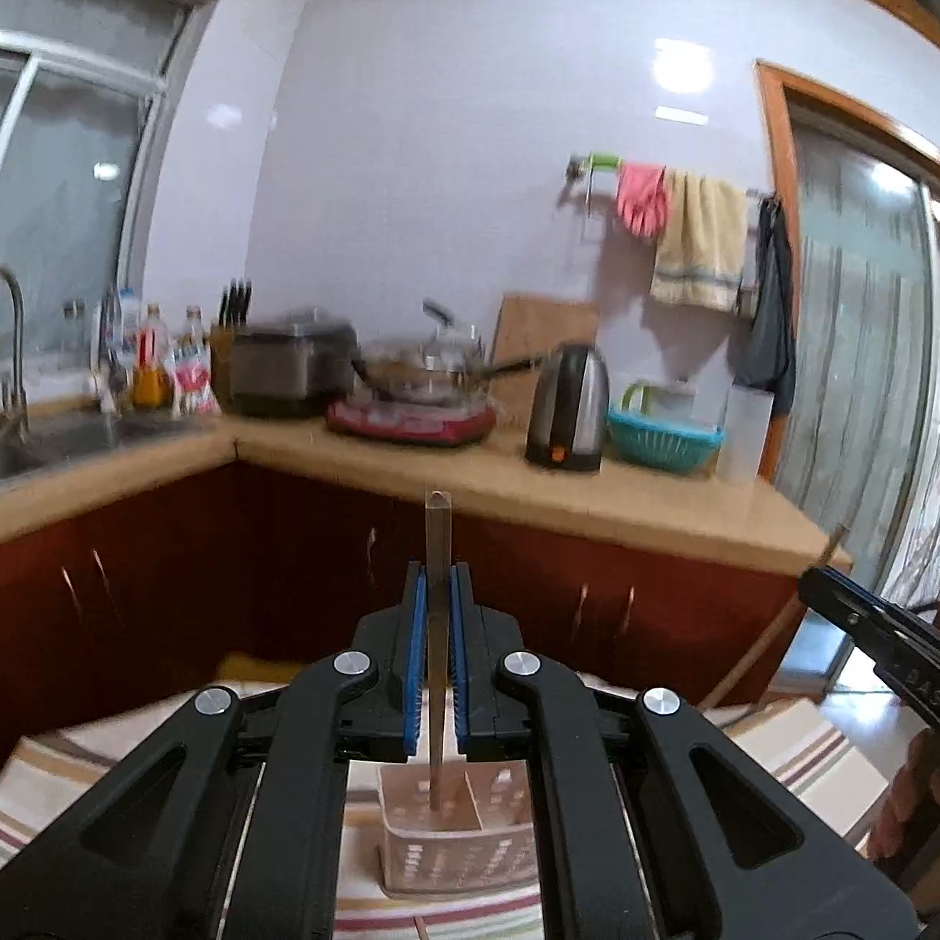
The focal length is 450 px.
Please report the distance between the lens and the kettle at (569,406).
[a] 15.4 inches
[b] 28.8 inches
[b] 28.8 inches
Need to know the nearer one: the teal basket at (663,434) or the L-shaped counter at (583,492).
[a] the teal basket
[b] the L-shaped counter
[b] the L-shaped counter
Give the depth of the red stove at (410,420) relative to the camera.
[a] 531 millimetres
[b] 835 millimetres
[b] 835 millimetres
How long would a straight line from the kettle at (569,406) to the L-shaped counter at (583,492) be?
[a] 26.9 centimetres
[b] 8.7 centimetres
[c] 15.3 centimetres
[c] 15.3 centimetres
